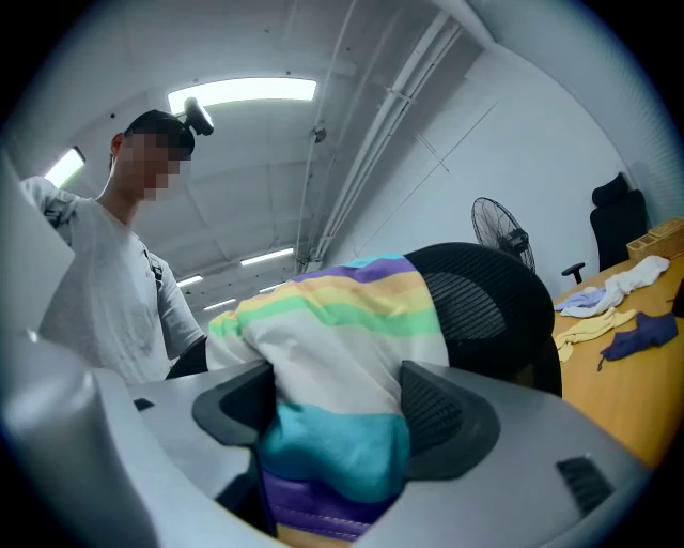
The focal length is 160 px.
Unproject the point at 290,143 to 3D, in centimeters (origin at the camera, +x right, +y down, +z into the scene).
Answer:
(-82.0, -212.0, 203.8)

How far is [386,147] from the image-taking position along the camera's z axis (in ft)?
6.367

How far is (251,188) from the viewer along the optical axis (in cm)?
250.8

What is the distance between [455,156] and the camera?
1232 mm

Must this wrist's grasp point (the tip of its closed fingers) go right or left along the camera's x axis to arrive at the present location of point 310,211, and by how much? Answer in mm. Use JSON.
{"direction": "left", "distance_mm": 756}

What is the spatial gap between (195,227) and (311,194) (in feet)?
8.442

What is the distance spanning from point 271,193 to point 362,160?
6.351 feet

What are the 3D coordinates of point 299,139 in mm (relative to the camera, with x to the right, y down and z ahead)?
(-668, -2184, 2029)

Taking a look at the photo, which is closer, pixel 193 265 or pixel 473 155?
pixel 473 155

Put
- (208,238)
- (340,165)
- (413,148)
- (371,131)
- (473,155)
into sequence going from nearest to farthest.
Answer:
(473,155), (371,131), (413,148), (340,165), (208,238)

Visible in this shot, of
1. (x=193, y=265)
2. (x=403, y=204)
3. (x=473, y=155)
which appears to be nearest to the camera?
(x=473, y=155)

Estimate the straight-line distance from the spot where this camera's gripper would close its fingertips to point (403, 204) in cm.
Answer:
242.6

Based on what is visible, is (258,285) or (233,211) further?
(258,285)

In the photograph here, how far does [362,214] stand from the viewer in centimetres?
297.9

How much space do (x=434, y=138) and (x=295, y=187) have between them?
2530mm

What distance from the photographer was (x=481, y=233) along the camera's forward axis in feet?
3.143

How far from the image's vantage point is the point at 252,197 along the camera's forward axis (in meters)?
2.678

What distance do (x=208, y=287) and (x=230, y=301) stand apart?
0.928m

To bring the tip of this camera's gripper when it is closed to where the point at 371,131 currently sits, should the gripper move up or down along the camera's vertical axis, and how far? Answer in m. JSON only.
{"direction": "up", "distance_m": 1.686}

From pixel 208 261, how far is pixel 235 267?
0.795 m

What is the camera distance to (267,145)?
75.18 inches

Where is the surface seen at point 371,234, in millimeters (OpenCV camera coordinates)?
(547, -822, 2945)

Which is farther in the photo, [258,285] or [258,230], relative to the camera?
[258,285]

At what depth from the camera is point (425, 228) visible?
6.227ft

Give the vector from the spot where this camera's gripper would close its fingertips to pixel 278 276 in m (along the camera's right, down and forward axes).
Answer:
(-2.383, -0.127, 5.683)

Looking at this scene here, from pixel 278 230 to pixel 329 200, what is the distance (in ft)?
4.958

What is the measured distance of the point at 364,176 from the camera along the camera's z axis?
2065 mm
